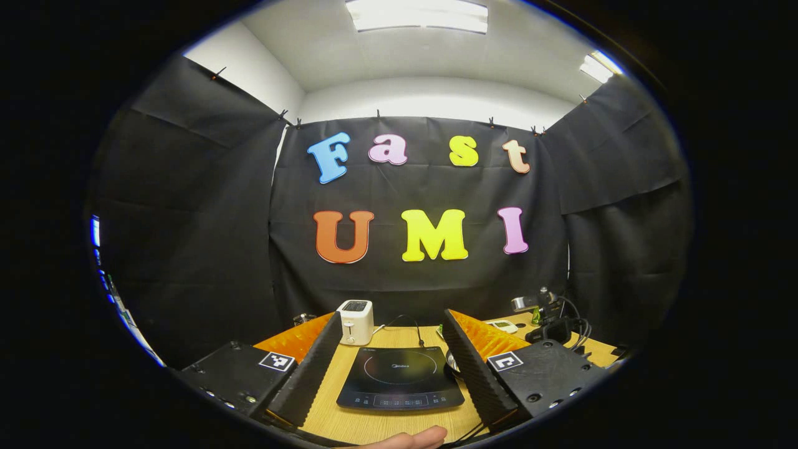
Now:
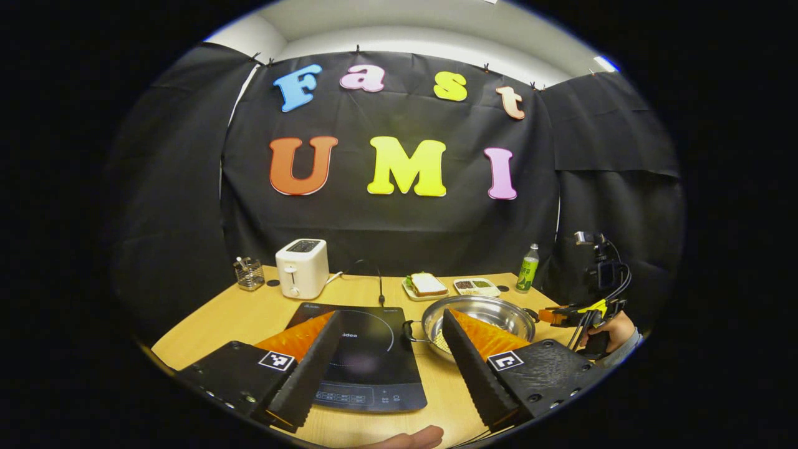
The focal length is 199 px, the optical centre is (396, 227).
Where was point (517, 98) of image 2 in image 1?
[522, 151]
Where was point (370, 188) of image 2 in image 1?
[404, 257]
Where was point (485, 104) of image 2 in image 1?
[495, 164]
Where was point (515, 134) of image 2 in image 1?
[523, 188]
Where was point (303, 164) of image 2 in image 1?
[346, 236]
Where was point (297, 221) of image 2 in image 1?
[342, 285]
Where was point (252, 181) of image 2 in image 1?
[299, 248]
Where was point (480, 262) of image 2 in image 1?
[500, 309]
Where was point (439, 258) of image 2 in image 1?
[466, 309]
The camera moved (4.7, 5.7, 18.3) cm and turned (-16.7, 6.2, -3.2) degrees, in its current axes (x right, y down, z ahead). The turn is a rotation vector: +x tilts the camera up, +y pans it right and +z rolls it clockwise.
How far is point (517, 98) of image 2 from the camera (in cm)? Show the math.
In image 1: (522, 151)
Lens distortion: too large to triangulate
Depth ~ 76.2 cm
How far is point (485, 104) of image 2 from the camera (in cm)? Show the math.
In image 1: (495, 164)
Lens distortion: too large to triangulate
Depth ~ 80.4 cm
